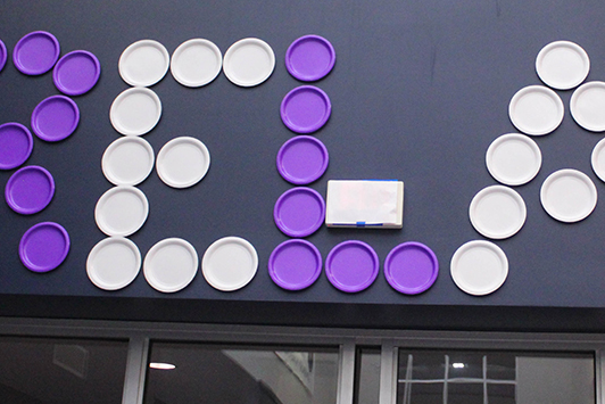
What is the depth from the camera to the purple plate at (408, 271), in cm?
311.1
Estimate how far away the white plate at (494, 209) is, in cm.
315.4
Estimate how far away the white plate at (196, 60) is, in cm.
340.8
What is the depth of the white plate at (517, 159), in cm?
320.5
